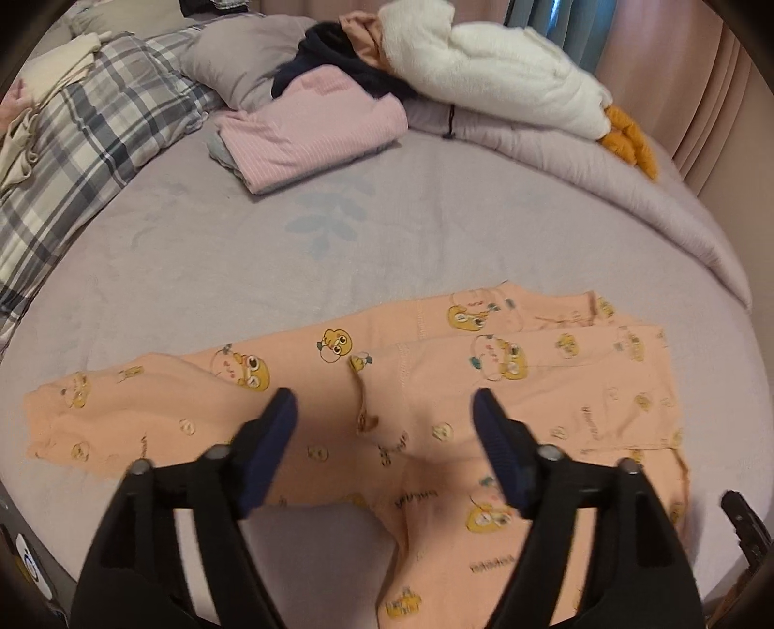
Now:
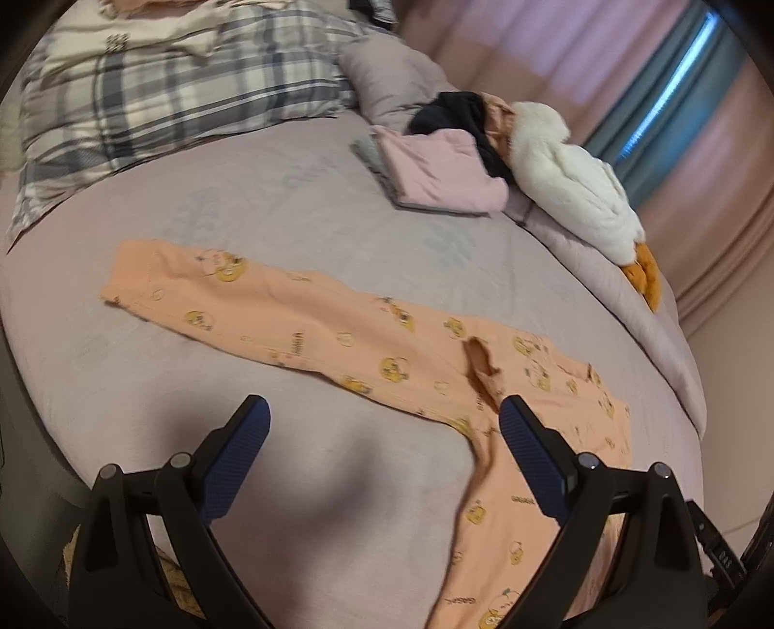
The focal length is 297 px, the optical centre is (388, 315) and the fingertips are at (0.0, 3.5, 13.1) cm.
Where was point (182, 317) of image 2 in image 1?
[70, 455]
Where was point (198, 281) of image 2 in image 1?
[71, 412]
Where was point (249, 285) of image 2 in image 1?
[95, 403]
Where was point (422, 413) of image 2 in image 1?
[287, 506]
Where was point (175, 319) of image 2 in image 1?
[68, 458]
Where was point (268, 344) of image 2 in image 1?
[128, 458]
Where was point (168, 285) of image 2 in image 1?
[59, 424]
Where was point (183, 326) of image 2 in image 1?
[74, 463]
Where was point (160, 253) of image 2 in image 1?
[44, 399]
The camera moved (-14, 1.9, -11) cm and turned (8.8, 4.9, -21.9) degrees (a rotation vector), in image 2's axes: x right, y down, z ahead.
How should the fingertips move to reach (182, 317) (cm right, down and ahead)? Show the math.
Same point in image 1: (70, 455)
Lens distortion: too large to triangulate
Depth by eye ≈ 18.6 cm
Right of the camera ≈ -15.7 cm
Down from the camera ≈ 0.2 cm
From the fingertips = (right, down, depth) − fingertips = (-15.7, 0.2, 18.6) − (0.0, 3.5, 13.1) = (-15.7, -3.3, 5.5) cm
Would closing now pinch that exact spot? no
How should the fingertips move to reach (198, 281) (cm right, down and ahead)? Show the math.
Same point in image 1: (71, 412)
Lens distortion: too large to triangulate
Depth by eye ≈ 20.5 cm
Right of the camera ≈ -15.5 cm
Down from the camera ≈ -2.8 cm
From the fingertips = (right, down, depth) − fingertips = (-15.5, -2.8, 20.5) − (0.0, 3.5, 13.1) = (-15.5, -6.3, 7.4) cm
Would closing now pinch that exact spot? no
